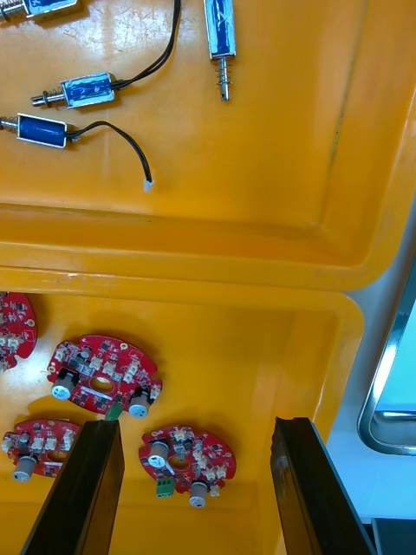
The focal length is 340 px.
Operator: Compare point <198, 111> with point <120, 281>: which one is closer to the camera?
Robot: Point <120, 281>
Operator: Is it point <87, 186> or point <19, 365> that's closer to the camera?
Robot: Point <87, 186>
Operator: Is point <48, 323> less than 40 centimetres from the camera? (yes/no)
Robot: Yes
